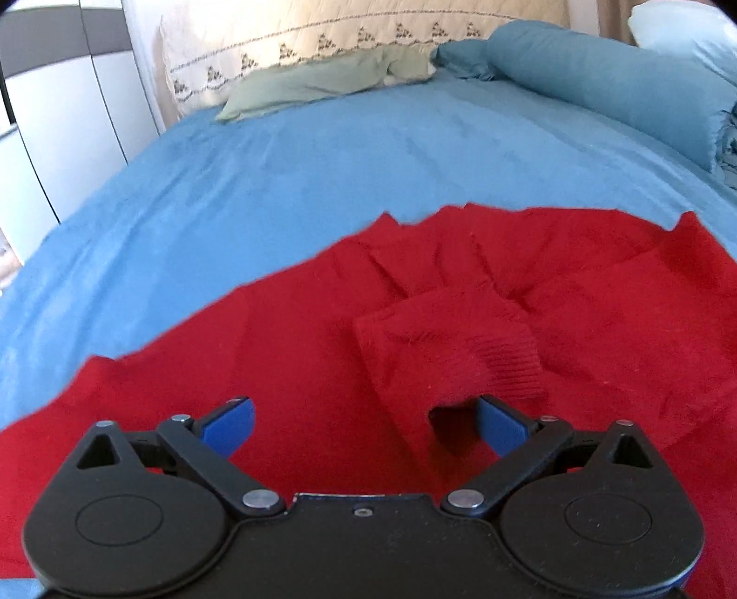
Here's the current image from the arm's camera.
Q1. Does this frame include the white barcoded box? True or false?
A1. False.

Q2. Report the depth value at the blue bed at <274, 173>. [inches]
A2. Roughly 16.4in.

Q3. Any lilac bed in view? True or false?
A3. False.

